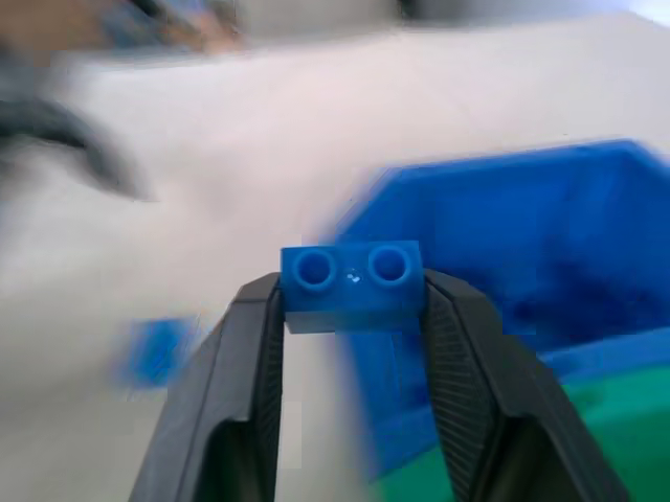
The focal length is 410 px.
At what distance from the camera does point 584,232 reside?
23.7 cm

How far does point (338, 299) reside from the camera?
0.299 feet

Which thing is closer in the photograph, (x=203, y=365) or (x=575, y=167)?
(x=203, y=365)

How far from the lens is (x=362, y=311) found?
9.1 centimetres

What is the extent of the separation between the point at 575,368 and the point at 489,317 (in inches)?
3.13

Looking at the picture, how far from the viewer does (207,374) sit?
0.063m

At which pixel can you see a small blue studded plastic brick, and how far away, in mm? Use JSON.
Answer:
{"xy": [352, 286], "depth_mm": 92}

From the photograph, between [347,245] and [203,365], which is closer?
[203,365]

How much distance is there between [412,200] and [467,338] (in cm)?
14.5

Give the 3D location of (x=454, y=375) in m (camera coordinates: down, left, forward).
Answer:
(0.022, -0.021, 0.071)

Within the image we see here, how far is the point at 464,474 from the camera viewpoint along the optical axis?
2.66 inches

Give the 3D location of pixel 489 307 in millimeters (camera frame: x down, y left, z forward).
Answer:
(11, -29, 75)

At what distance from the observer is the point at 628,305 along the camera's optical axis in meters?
0.213

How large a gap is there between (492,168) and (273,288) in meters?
0.160

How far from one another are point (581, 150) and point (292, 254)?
19.6cm

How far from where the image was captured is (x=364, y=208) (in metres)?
0.200

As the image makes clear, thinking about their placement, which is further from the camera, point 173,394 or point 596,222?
point 596,222

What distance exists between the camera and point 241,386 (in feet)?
0.200
